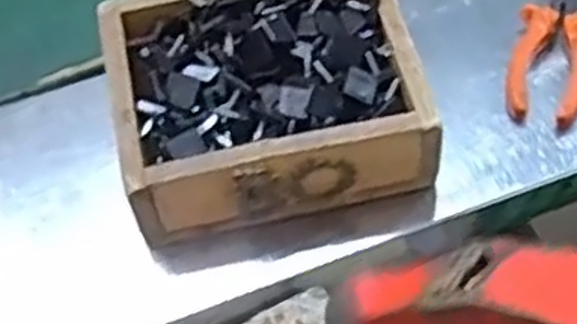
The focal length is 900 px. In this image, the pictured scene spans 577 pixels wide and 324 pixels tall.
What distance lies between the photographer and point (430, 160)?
1.708 ft

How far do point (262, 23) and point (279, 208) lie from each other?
0.110 m

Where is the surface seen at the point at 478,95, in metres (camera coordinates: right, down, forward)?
(0.126, -0.044, 0.595)

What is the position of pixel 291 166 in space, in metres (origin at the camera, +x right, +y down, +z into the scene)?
(0.002, 0.003, 0.496)

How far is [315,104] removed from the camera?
519 millimetres

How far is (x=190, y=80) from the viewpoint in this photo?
53.2 cm

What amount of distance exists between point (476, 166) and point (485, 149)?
0.013 m

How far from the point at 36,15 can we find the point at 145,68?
190 mm

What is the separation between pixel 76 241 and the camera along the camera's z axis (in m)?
0.549

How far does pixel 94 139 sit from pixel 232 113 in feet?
0.367

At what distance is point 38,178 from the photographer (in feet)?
1.870

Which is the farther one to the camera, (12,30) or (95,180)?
(12,30)

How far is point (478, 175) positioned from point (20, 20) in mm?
363

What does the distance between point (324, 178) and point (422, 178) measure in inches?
2.53

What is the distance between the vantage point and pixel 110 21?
0.563 m

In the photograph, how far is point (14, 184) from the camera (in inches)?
22.34

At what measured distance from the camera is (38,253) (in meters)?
0.544

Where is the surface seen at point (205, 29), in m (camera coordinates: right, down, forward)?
(-0.049, -0.079, 0.548)

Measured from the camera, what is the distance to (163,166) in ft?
1.613
